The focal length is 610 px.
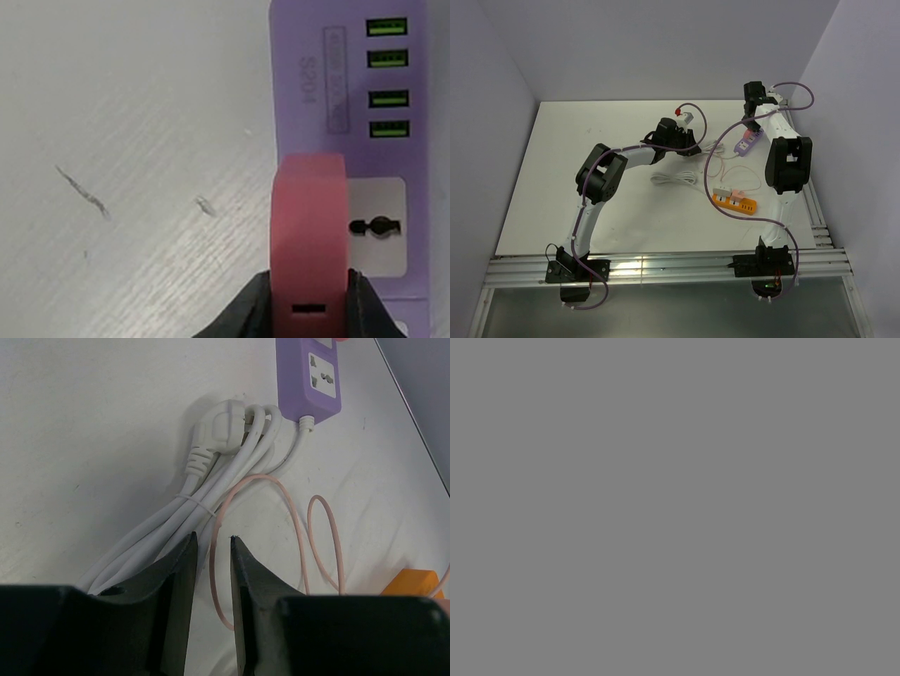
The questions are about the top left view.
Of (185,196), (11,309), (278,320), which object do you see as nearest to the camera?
(278,320)

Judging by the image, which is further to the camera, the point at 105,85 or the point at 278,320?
the point at 105,85

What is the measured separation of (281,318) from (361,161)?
92mm

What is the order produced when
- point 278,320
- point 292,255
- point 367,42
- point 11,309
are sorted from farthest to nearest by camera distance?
point 11,309 > point 367,42 > point 292,255 > point 278,320

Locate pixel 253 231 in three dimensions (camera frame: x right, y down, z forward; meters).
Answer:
(0.011, 0.024, 0.234)

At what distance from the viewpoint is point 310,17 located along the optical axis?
190 mm

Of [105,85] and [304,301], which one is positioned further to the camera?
[105,85]

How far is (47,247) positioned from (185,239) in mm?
57

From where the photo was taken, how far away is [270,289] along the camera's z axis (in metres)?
0.128

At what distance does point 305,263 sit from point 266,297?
0.038ft

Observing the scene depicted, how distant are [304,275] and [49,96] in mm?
150

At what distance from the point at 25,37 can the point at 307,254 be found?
6.30 inches

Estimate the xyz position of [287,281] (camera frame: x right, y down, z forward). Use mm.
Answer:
(13, 24, 130)

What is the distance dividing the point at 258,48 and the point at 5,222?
0.123 metres

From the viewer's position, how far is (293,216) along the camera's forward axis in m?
0.131

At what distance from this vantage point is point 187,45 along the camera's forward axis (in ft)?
0.751

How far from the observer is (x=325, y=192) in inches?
5.17

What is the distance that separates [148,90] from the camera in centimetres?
23.5

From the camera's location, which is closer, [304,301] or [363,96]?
[304,301]

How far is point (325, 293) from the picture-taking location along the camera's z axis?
0.410ft

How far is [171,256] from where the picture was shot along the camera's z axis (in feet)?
0.799

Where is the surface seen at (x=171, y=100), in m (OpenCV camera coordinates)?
(-0.019, -0.025, 0.234)

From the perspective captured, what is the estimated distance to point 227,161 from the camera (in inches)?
9.13
